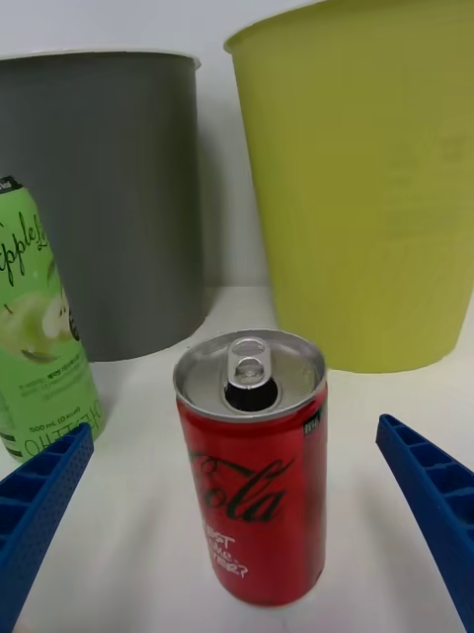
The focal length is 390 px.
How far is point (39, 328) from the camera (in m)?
0.211
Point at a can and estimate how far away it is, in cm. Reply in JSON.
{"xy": [256, 425], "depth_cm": 11.2}
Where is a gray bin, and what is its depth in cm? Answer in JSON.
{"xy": [113, 165], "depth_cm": 28.0}
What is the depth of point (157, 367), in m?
0.338
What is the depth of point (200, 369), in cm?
13.8
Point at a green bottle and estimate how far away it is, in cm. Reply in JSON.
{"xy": [44, 377], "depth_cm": 22.0}
